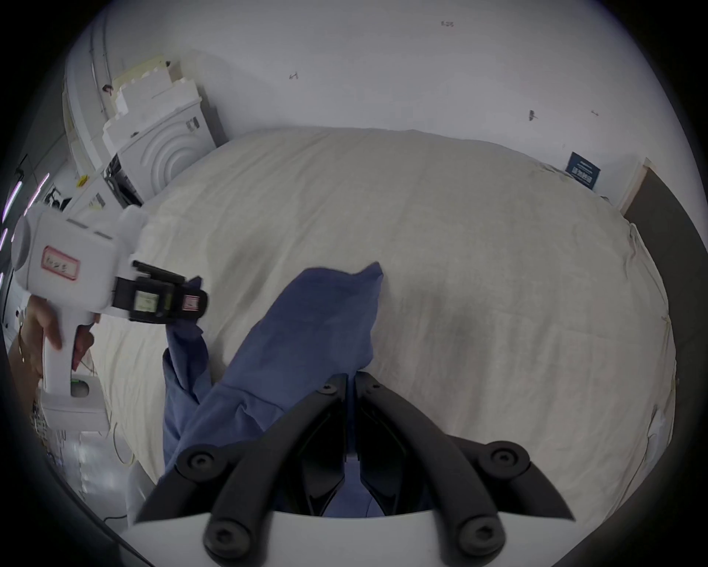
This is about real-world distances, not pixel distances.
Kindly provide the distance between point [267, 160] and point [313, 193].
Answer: 12.3 inches
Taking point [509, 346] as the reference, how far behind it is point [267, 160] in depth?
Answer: 13.4 inches
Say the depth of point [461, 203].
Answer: 13.5 inches
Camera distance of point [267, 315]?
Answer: 9.2 inches
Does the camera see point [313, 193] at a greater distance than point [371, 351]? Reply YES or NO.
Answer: YES
